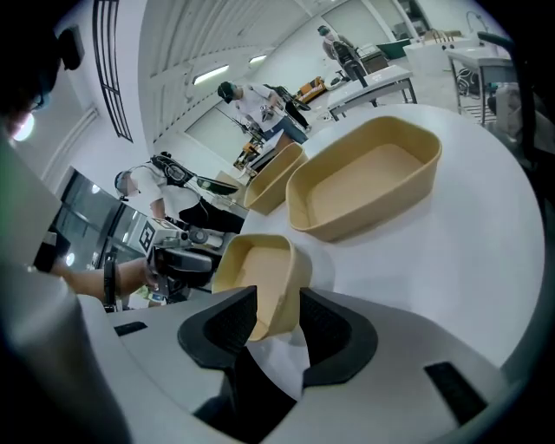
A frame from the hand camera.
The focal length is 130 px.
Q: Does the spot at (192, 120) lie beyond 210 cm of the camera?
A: Yes
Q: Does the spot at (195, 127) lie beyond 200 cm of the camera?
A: Yes
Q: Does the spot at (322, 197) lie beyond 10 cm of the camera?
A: Yes
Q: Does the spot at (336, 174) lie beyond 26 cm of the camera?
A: No
